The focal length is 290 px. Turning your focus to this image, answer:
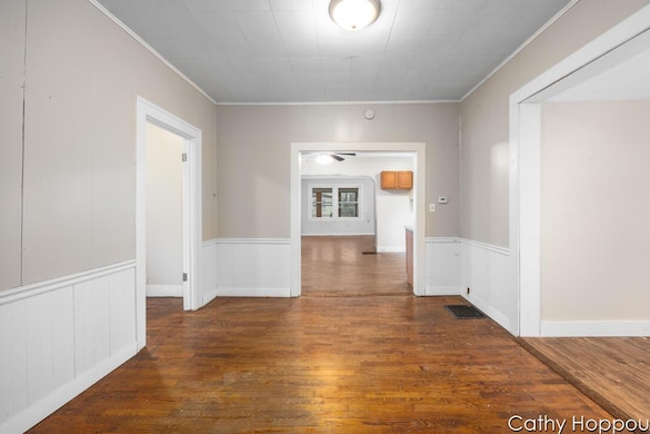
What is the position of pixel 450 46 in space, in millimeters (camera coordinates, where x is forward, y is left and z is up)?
(2567, -1134, 1538)

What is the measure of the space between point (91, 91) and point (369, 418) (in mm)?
2772

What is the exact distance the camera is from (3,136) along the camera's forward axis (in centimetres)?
154

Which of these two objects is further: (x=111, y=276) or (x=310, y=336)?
(x=310, y=336)

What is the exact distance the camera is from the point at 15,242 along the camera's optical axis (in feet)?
5.26

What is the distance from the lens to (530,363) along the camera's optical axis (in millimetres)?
2273

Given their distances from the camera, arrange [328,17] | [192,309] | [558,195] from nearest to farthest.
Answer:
[328,17], [558,195], [192,309]

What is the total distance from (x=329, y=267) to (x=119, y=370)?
412 cm

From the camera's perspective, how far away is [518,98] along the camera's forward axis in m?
2.62

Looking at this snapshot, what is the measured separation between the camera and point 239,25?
2316 millimetres

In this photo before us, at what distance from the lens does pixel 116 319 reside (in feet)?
7.60

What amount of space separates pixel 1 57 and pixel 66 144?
1.65ft

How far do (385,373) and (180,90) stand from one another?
3.37 m

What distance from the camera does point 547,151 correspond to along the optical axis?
2638 millimetres

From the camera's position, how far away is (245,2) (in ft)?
6.74

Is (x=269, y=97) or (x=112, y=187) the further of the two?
(x=269, y=97)

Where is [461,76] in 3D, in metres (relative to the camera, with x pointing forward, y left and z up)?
(3.19, -1.53, 1.57)

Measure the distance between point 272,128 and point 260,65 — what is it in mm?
1149

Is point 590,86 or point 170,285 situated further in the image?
point 170,285

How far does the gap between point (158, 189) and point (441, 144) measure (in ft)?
12.8

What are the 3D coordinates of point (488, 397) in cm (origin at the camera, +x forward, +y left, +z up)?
(187, -104, -115)

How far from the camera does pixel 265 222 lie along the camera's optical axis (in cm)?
413

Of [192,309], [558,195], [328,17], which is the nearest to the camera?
[328,17]
